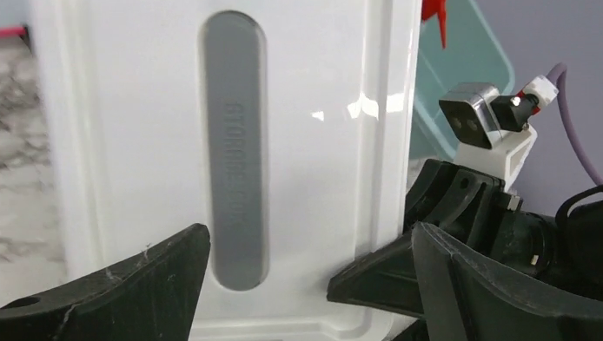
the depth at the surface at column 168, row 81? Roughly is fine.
210 mm

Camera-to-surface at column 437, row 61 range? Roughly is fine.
563 mm

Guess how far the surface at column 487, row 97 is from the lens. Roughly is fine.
241 mm

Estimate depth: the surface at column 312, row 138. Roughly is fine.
224 mm

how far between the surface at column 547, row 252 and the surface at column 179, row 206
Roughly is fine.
245 mm

